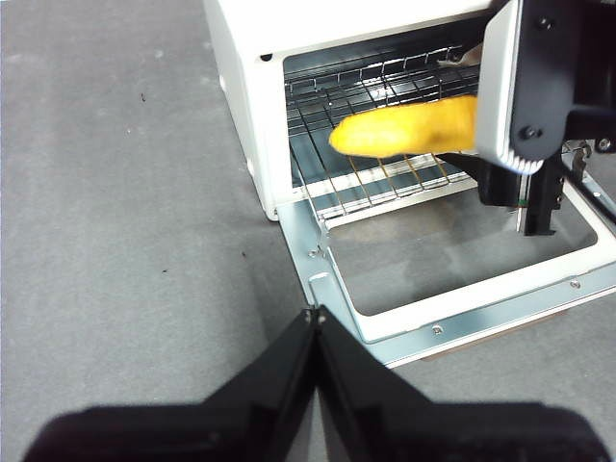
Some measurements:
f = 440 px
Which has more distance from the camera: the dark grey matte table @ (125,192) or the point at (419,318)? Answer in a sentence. Between the point at (419,318) and the dark grey matte table @ (125,192), the object deeper in the scene is the dark grey matte table @ (125,192).
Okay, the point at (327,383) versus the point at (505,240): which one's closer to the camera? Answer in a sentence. Measured from the camera, the closer of the point at (327,383) and the point at (505,240) is the point at (327,383).
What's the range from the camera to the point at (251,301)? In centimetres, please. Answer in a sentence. The range from the camera to the point at (251,301) is 38.3cm.
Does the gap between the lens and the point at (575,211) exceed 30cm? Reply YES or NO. YES
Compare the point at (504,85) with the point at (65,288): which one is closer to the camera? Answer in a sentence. In this photo, of the point at (504,85) and the point at (65,288), the one closer to the camera is the point at (504,85).
